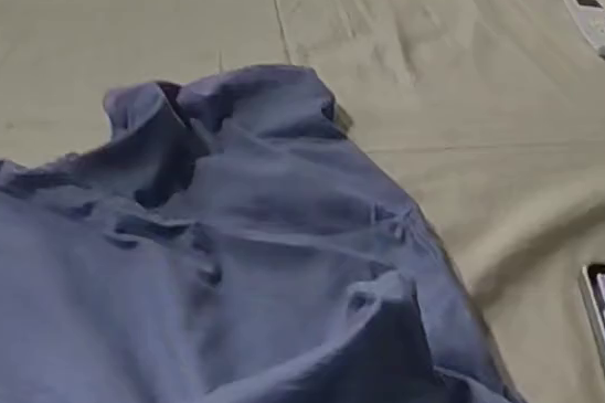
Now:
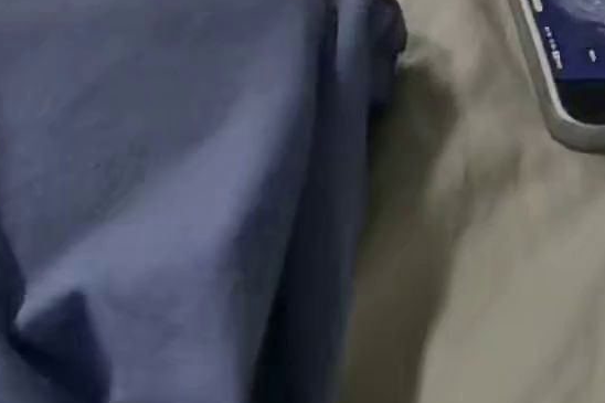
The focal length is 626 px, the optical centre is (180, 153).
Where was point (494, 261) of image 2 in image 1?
out of view
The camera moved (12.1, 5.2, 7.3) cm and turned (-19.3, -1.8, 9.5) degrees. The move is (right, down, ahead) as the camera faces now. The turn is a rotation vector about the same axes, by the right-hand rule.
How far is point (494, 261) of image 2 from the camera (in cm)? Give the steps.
Same point in image 1: out of view, so can't triangulate
Depth by eye ≈ 13.6 cm
